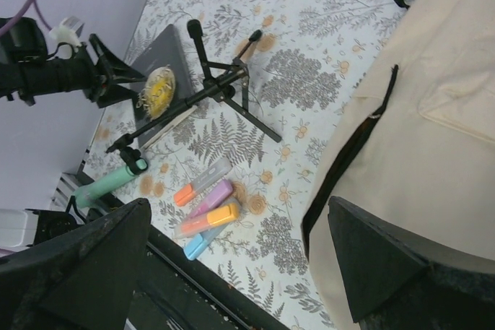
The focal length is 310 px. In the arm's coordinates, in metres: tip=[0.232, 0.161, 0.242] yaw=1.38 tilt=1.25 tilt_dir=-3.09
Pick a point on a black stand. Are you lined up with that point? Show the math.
Black stand: at (218, 90)
Where the gripper would land if lowered straight down: (376, 232)
Error right in the picture ≈ -0.172 m
Error up in the picture ≈ 0.203 m
Picture right, in the arm's axes = (cos(yaw), sin(yaw)) = (cos(1.38), sin(1.38)) = (0.190, 0.982)
Picture up, in the arm's axes = (-sin(yaw), cos(yaw)) = (-0.982, 0.190)
Move = error right × picture right + error up × picture up = -0.172 × (0.190, 0.982) + 0.203 × (-0.982, 0.190) = (-0.232, -0.130) m
Goal = tip + move = (0.232, 0.161) + (-0.232, -0.130) = (0.000, 0.031) m
Distance to move = √((-0.232)² + (-0.130)²) = 0.266 m
Lined up (within 0.02 m)? 0.266 ≥ 0.02, so no
